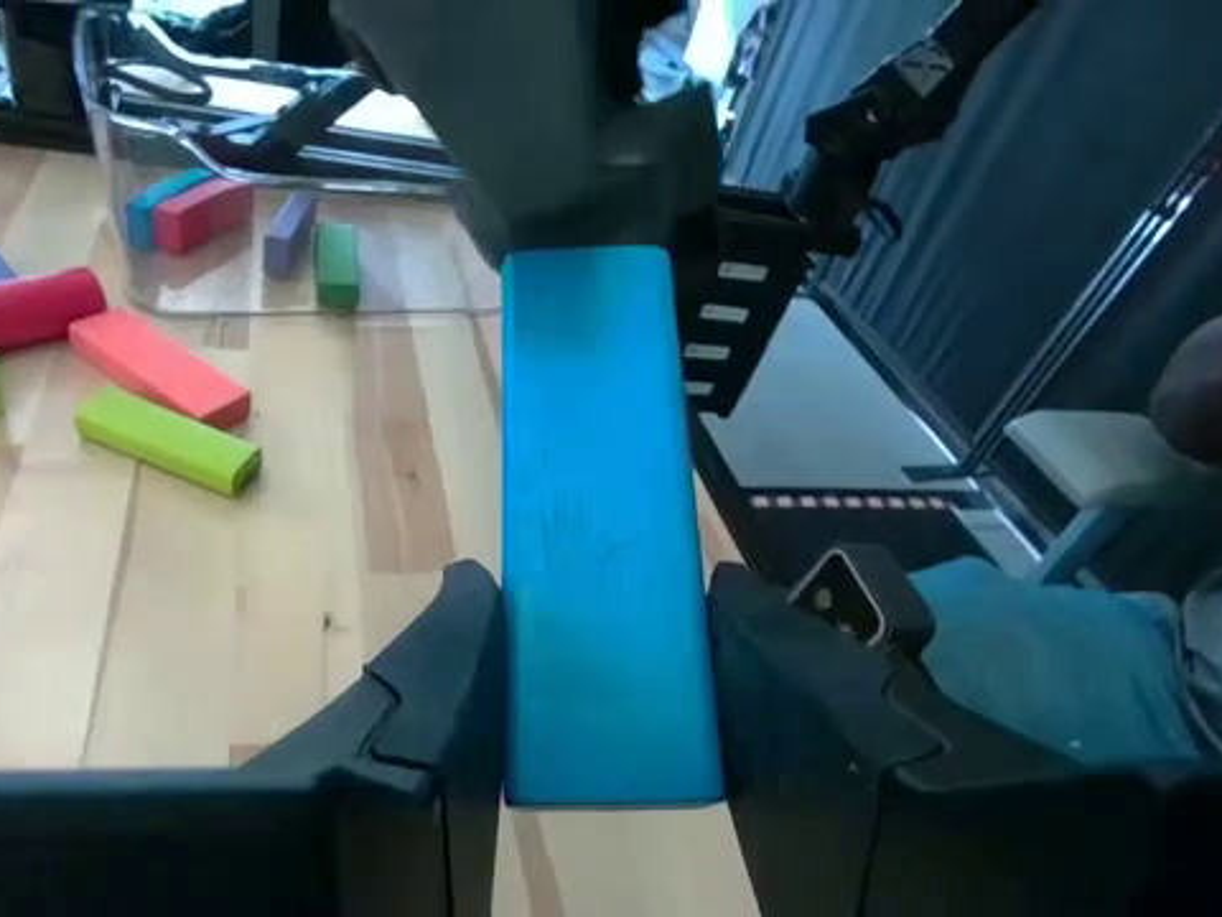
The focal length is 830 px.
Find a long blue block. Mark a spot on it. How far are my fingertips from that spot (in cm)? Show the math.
Where the fingertips would meet: at (598, 610), depth ≈ 11.0 cm
Long blue block: at (612, 714), depth ≈ 9.2 cm
Ahead = object depth - fingertip depth = 9.2 - 11.0 = -1.8 cm
Right of the fingertips ≈ 0.0 cm
Down from the fingertips ≈ 0.9 cm
Distance = √(ahead² + right² + down²) = √((-1.8)² + 0.0² + 0.9²) = 2.0 cm
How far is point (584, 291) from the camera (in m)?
0.116
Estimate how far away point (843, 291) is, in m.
2.688
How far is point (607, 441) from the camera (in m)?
0.106
